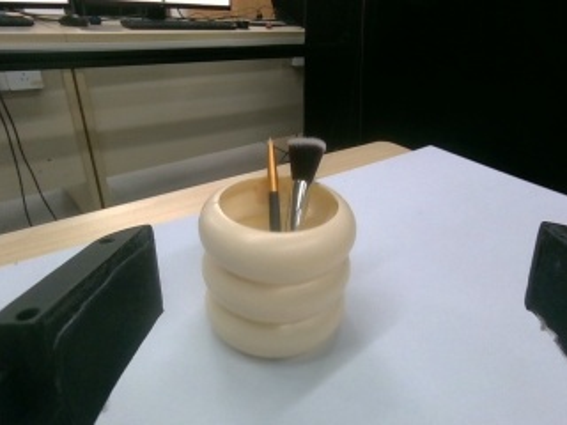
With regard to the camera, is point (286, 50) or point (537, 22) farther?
point (286, 50)

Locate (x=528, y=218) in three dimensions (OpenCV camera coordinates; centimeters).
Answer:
(29.3, 0.8, 44.0)

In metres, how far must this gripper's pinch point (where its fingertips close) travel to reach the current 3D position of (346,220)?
0.128

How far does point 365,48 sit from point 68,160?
112.1 cm

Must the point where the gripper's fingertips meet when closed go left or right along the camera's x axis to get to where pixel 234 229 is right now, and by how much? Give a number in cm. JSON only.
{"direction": "left", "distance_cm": 4.3}

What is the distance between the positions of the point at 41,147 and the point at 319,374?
1.336 meters

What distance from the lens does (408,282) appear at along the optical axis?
13.21 inches

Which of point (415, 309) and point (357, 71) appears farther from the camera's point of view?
point (357, 71)

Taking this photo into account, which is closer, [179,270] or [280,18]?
[179,270]

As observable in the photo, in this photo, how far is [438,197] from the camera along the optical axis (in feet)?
1.581

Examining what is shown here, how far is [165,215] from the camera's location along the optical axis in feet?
1.500

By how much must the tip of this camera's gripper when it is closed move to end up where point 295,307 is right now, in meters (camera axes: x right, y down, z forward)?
(-0.009, 0.050, 0.120)

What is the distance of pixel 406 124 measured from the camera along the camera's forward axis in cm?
133.2

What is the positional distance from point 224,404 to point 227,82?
153.3 cm

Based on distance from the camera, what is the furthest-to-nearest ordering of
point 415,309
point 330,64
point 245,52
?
point 330,64 → point 245,52 → point 415,309

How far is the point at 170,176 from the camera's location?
1834mm

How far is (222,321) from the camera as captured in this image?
25.7cm

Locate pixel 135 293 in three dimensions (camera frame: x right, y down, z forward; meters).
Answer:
(-0.031, 0.017, 0.081)

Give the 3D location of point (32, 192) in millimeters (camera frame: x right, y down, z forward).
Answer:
(-827, -67, 1313)

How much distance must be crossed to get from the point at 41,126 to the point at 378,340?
133.0 centimetres

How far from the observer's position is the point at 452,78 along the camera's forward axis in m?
1.133

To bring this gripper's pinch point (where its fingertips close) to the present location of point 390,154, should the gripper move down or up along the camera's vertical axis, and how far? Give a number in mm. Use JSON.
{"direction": "up", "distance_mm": 107}

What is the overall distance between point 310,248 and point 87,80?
1.337 m

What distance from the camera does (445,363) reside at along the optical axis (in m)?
0.260

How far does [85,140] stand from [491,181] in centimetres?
128.9

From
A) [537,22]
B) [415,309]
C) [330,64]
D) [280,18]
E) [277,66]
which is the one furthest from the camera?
[280,18]

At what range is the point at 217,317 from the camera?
261mm
